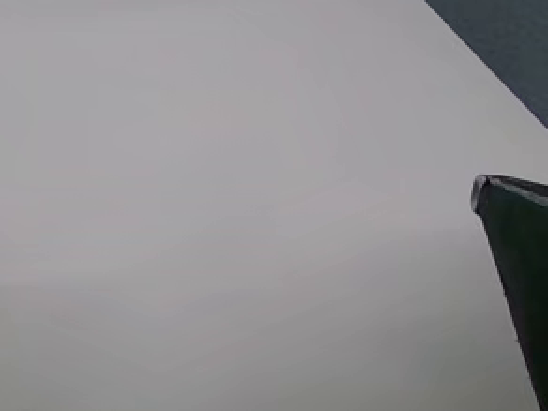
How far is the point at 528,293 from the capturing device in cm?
9.6

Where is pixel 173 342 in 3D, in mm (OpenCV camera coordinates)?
(-18, 24, 132)

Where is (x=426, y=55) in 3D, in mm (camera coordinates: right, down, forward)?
(56, -56, 282)

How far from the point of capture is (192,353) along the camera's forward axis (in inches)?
5.21

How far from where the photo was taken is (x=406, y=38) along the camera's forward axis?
0.286 meters

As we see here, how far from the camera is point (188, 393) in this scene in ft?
0.414

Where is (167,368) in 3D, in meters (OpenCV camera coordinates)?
(-0.018, 0.028, 0.128)

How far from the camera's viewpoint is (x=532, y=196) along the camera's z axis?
0.314 feet

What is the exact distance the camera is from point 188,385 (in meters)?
0.127

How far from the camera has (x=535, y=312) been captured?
9.5cm

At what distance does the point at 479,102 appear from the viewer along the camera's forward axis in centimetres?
26.9

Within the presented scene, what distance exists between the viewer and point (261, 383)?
5.28 inches
